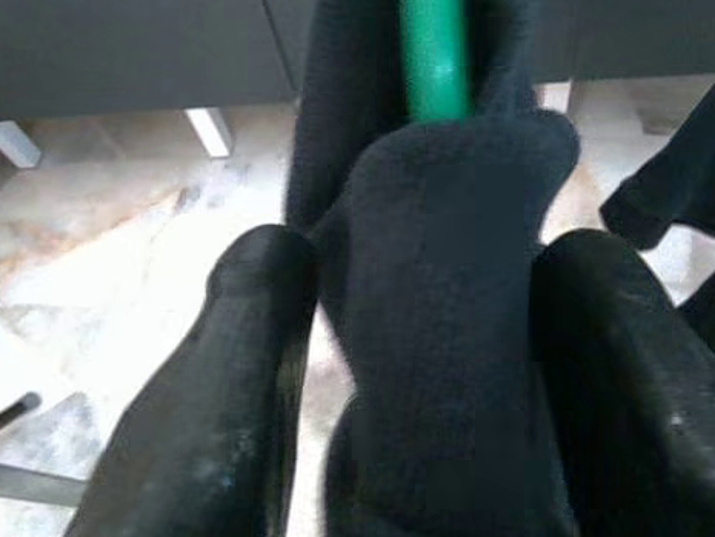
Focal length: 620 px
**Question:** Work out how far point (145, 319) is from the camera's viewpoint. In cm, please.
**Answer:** 93.6 centimetres

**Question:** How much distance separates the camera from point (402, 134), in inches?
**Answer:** 2.8 inches

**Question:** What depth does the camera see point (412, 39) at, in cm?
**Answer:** 8.0 centimetres

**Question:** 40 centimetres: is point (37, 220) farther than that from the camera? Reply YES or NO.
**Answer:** YES

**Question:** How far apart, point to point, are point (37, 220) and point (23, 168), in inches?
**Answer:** 5.4 inches

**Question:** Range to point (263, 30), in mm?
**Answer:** 726 millimetres

